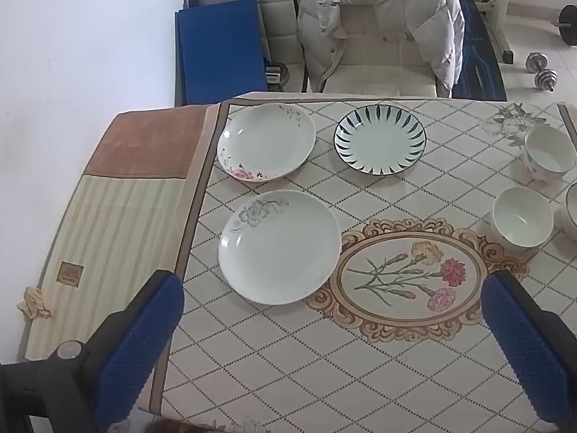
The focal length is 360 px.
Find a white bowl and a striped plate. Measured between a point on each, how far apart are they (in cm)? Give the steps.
White bowl: pixel (521, 211), depth ~ 59.4 cm
Striped plate: pixel (379, 138), depth ~ 72.9 cm
Gap in the image plane ~ 28.3 cm
Depth gap = 72.9 - 59.4 = 13.5 cm
Straight-line distance = sqrt(gap in the image plane**2 + depth gap**2) = sqrt(28.3**2 + 13.5**2) = 31.4 cm
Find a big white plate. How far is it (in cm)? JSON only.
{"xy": [280, 245], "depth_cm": 61.0}
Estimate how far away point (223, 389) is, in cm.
46.5
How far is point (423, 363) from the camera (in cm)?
46.6
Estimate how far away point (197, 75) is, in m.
1.180
